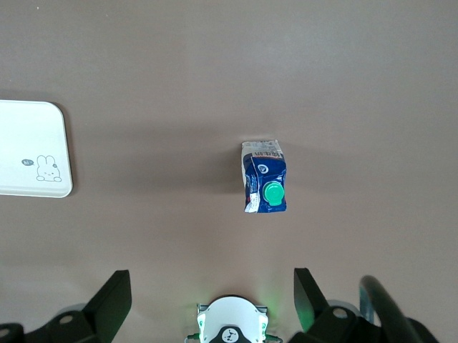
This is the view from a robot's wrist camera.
Please check if the fingers are aligned to the milk at <264, 186> within 1.4 inches.
Answer: No
